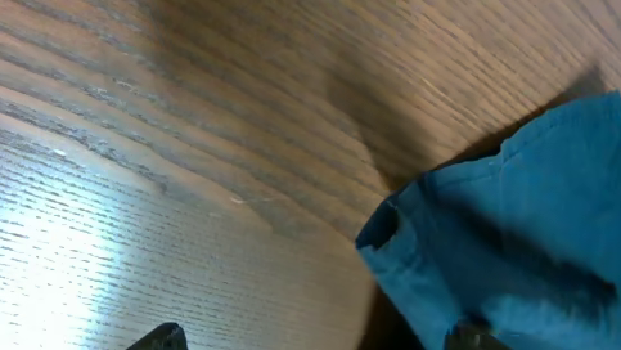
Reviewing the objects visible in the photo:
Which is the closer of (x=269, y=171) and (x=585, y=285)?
(x=269, y=171)

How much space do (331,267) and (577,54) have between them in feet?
0.683

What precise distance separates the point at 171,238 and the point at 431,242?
14.1 centimetres

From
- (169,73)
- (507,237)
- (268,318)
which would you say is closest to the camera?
(169,73)

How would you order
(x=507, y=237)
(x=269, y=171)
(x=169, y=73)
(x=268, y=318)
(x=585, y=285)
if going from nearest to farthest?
(x=169, y=73)
(x=269, y=171)
(x=268, y=318)
(x=507, y=237)
(x=585, y=285)

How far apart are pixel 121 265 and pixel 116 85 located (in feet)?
0.279

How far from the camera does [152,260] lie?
8.12 inches

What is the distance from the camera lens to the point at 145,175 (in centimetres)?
19.5

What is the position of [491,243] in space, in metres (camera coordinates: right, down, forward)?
(0.115, 0.044, 0.260)

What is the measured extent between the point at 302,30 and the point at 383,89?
54 mm

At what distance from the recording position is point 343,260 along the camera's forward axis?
245 mm

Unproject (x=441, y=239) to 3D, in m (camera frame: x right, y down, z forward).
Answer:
(0.076, 0.038, 0.241)

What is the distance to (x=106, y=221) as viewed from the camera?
7.65 inches

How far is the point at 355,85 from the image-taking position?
0.722ft

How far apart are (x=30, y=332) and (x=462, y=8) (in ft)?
0.900

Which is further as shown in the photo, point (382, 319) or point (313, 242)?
point (382, 319)

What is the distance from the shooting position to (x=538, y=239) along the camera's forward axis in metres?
0.272

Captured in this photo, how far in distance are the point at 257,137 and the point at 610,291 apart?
0.935ft

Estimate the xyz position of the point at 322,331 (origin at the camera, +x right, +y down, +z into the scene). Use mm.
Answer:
(7, 97, 253)

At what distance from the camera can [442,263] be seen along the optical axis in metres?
0.236

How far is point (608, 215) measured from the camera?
0.954 feet

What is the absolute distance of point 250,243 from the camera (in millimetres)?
222

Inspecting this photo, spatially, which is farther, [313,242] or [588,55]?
[588,55]
